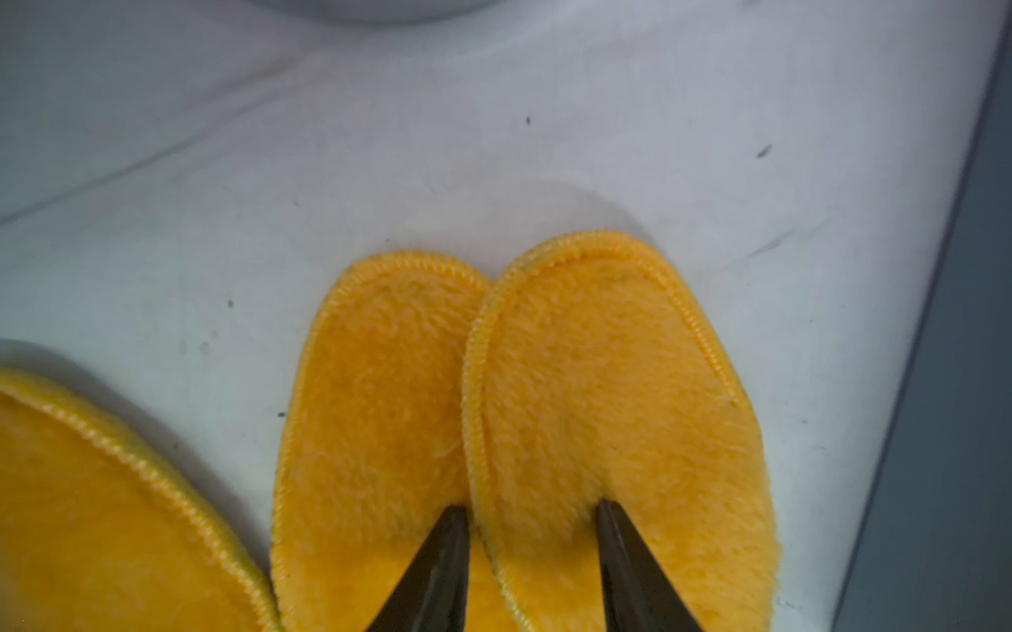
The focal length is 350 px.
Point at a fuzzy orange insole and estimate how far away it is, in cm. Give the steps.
Location: (606, 402)
Endpoints: (468, 463), (755, 419)
Size in pixels = sqrt((755 - 468)^2 + (463 - 419)^2) = 290 px
Actual size: about 7.7 cm
Depth = focal length * actual size / size in pixels = 350 * 7.7 / 290 = 9.3 cm
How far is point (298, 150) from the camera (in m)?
0.08
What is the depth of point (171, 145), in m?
0.07
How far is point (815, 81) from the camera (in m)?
0.08
